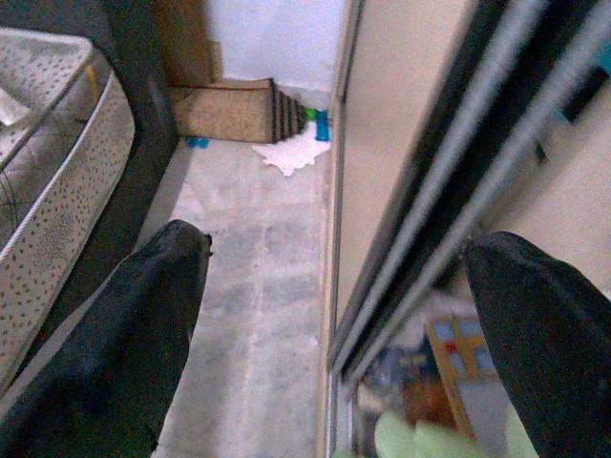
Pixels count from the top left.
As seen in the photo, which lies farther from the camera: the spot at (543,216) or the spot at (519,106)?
The spot at (543,216) is the more distant one.

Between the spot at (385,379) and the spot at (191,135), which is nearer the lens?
Going with the spot at (385,379).

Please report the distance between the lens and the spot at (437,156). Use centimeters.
Roughly 28.8 cm from the viewpoint.

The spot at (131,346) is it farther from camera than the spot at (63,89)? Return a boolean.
False

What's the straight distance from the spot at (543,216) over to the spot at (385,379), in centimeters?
They're about 34.9 cm apart.

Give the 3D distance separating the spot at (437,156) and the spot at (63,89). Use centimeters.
Roughly 63.2 cm.

